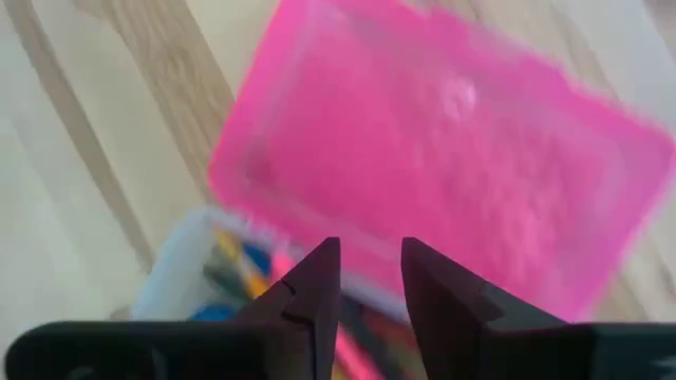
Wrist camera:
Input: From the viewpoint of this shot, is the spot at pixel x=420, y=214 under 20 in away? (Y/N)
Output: Y
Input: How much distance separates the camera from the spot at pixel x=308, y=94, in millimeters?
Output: 217 mm from the camera.
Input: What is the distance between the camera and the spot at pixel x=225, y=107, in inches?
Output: Depth: 8.5 in.
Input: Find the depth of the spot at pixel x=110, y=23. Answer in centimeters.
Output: That's 21.9 cm.
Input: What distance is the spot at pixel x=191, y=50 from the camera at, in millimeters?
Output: Somewhere near 218 mm.
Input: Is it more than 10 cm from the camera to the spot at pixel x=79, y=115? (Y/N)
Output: Y
